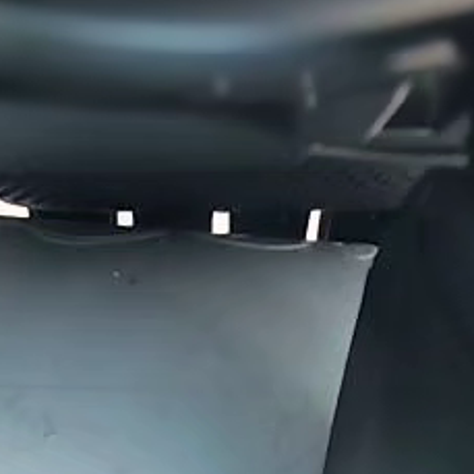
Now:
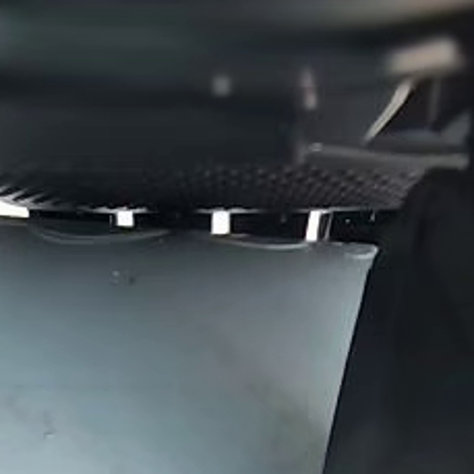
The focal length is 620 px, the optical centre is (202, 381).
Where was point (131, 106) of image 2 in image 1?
on the gripper
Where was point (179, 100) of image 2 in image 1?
on the gripper
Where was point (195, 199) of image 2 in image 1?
on the gripper
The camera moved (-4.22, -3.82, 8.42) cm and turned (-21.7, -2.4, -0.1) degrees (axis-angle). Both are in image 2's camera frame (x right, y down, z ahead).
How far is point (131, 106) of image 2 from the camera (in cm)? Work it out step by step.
Match in image 1: it moves with the camera, so can't triangulate
Estimated depth ≈ 5.3 cm
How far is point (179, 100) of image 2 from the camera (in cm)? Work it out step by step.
Match in image 1: it moves with the camera, so can't triangulate
Estimated depth ≈ 5.1 cm
